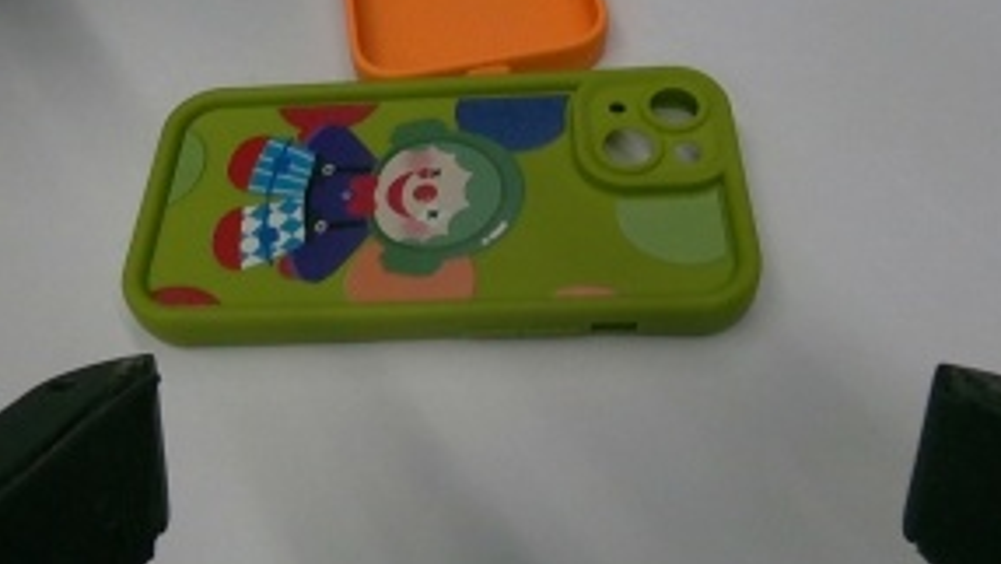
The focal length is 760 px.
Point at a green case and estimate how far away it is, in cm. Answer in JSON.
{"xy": [456, 208], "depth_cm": 18.8}
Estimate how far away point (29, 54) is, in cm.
24.9
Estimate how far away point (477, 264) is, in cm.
17.9
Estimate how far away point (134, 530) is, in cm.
7.7
